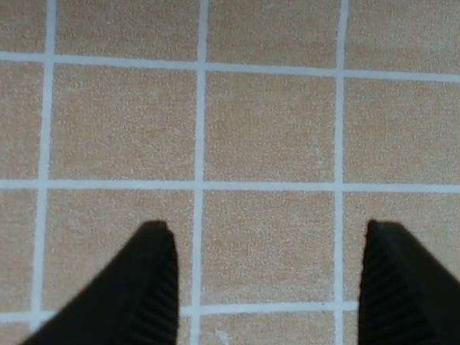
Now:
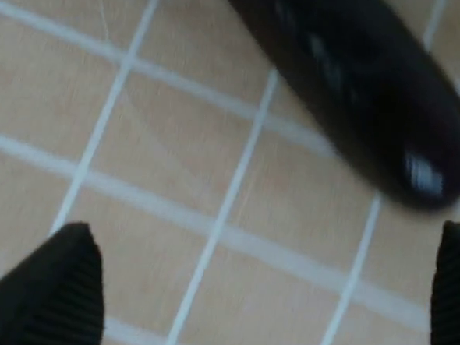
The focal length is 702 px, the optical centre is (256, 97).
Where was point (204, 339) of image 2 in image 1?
[81, 41]
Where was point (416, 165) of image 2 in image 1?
out of view
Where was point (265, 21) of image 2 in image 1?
out of view
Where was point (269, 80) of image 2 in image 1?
out of view
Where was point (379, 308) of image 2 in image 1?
out of view
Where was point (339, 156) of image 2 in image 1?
out of view
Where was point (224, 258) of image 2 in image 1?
out of view
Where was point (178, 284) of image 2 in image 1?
out of view
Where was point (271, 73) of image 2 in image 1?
out of view
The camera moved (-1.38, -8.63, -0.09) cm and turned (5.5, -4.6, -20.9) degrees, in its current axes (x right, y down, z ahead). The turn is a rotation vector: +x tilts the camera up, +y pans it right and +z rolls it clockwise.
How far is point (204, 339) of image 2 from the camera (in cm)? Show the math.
Same point in image 1: (81, 41)
Lens distortion: small
Corrected for the turn = (81, 41) rotated by (-5.5, 4.6, 20.9) degrees = (158, 60)
Disparity in y = 60 - 339 = -279 px
Pixels from centre = 60 - 97 = -37 px
Depth = (focal length × move down - pixels from centre × move ahead) / disparity = (702 × (-8.63) - (-37) × (-0.09)) / (-279) = (-6058.26 - 3.33) / (-279) = -6061.59 / (-279) = 21.7 cm
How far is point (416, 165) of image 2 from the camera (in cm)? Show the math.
Same point in image 1: out of view, so can't triangulate
Depth ≈ 20.4 cm
